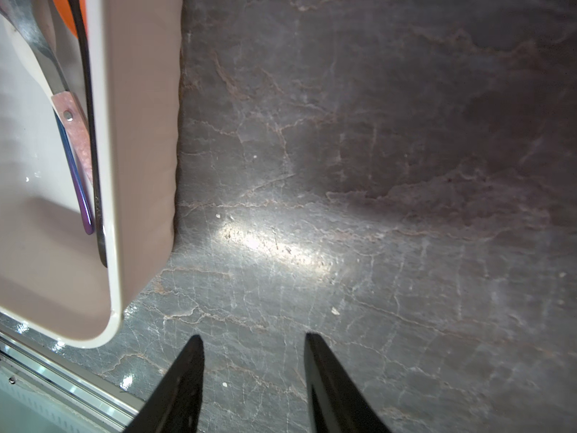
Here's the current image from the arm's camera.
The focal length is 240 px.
Do we move right or left to line up with the box at x=136, y=149?
(A) right (B) left
B
Tell me whether the jaws would still fall short of the box at x=136, y=149 once pushed 0.02 m along their axis.
(A) Yes (B) No
A
As viewed from the wrist camera, by how much is the box at x=136, y=149 above or below the gripper's line?
(A) up by 0.064 m (B) down by 0.064 m
A
